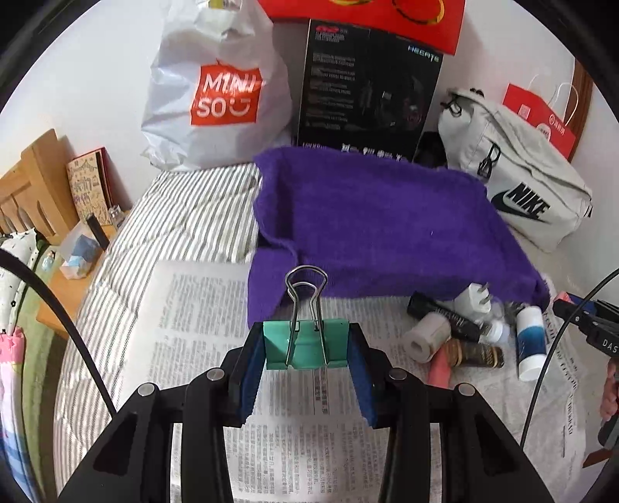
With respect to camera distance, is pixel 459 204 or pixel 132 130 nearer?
pixel 459 204

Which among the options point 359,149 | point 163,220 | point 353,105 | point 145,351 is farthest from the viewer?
point 359,149

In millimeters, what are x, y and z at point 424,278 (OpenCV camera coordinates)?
(99, 8, 180)

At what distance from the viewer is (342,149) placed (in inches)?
14.14

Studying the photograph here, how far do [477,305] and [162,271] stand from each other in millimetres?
292

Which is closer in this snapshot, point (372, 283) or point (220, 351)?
point (220, 351)

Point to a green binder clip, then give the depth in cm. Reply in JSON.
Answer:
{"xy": [307, 344], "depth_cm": 10.8}

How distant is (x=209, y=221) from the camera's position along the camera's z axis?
24.8 cm

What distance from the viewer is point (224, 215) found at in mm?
256

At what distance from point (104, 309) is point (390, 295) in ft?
0.885

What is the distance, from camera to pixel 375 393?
0.223ft

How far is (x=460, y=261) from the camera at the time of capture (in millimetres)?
235

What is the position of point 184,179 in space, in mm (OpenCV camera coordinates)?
(-179, -132, 302)

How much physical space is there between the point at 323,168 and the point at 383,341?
237 millimetres

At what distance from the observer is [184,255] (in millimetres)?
215

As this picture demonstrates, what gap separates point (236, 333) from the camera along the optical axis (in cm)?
17.0

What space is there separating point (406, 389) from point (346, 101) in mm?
372

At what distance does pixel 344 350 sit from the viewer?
0.110m
